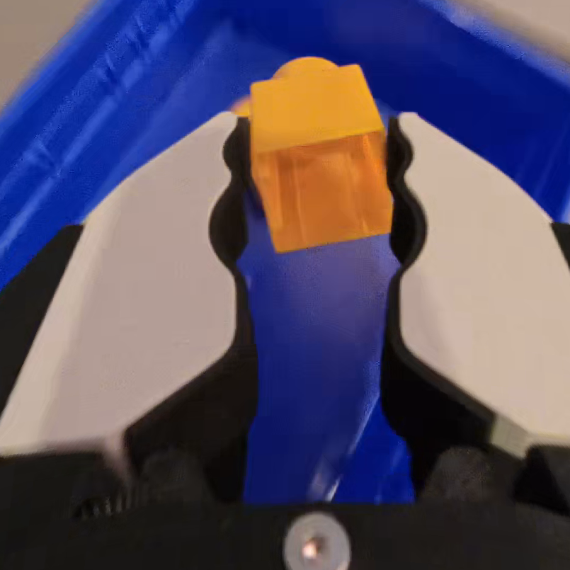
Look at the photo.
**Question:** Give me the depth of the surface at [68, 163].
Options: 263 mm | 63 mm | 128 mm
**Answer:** 263 mm

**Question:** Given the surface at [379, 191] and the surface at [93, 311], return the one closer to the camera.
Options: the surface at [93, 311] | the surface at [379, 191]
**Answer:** the surface at [93, 311]

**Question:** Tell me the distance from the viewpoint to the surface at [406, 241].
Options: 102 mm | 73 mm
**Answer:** 102 mm

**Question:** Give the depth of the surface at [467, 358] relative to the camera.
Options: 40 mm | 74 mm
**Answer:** 74 mm

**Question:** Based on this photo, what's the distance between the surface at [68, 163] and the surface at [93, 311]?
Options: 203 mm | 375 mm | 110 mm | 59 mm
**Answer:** 203 mm

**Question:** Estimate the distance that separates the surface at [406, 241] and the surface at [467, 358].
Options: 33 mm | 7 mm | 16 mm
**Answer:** 33 mm

